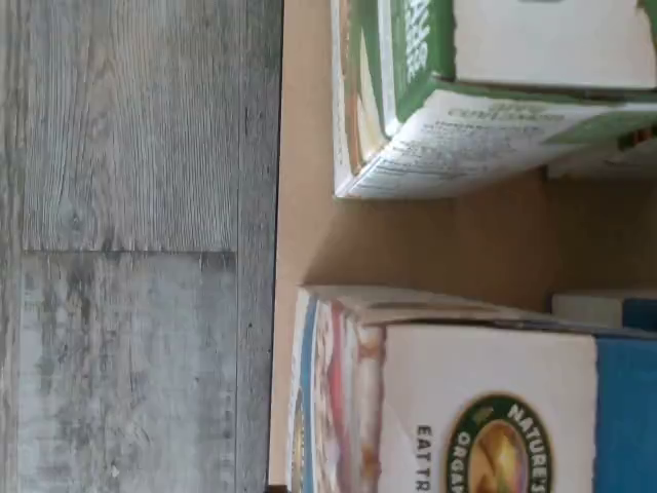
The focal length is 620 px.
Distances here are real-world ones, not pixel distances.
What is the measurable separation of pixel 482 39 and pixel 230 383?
313 mm

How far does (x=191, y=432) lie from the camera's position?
0.389 meters

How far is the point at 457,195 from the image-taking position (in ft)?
1.032

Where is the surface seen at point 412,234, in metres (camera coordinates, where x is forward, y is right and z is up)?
(0.319, 0.039, 0.012)

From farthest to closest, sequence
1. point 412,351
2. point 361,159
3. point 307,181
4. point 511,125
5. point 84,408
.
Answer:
point 84,408
point 307,181
point 361,159
point 511,125
point 412,351

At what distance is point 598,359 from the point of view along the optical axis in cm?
12.1

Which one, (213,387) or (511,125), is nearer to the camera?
(511,125)

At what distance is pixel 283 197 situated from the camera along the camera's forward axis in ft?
1.045

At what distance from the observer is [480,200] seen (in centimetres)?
32.2

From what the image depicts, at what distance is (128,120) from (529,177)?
9.68 inches

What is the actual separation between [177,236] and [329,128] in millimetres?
133

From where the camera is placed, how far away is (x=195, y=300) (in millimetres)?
391

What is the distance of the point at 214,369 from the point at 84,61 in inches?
8.28

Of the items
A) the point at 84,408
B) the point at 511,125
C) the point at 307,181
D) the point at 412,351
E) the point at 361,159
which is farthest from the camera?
the point at 84,408

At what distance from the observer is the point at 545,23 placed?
121 mm

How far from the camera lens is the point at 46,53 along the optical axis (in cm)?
39.2

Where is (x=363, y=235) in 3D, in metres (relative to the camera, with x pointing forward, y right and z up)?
(0.318, 0.014, 0.011)

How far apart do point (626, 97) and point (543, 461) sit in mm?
74

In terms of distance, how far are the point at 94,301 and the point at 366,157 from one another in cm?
24.9

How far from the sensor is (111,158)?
1.284 feet

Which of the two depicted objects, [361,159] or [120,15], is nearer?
[361,159]

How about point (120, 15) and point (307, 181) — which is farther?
point (120, 15)

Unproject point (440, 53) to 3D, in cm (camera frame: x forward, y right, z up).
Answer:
(11.9, 2.0, 3.9)
